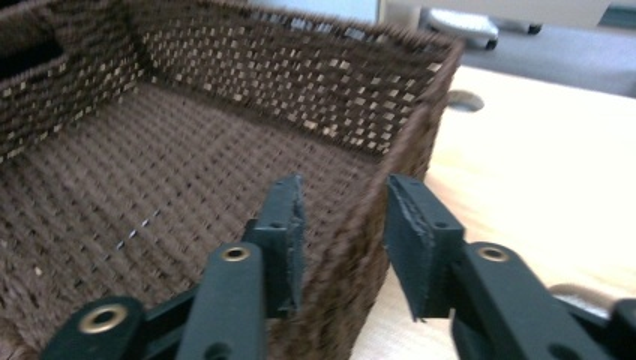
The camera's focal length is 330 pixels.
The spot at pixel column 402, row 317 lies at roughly 20.9 cm from the camera.
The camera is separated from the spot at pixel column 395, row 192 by 9.3 cm.
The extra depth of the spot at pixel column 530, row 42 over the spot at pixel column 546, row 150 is 144.3 cm.
